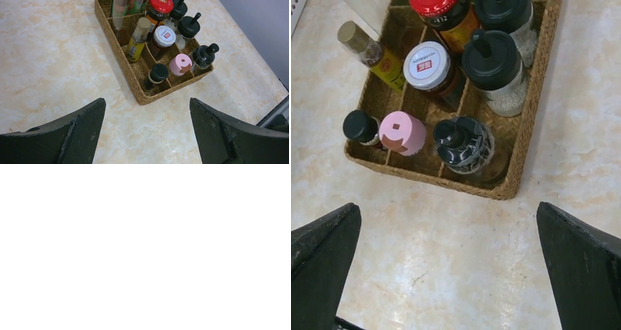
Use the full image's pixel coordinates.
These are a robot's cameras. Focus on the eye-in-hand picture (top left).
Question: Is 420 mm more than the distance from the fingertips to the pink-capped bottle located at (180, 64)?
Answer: yes

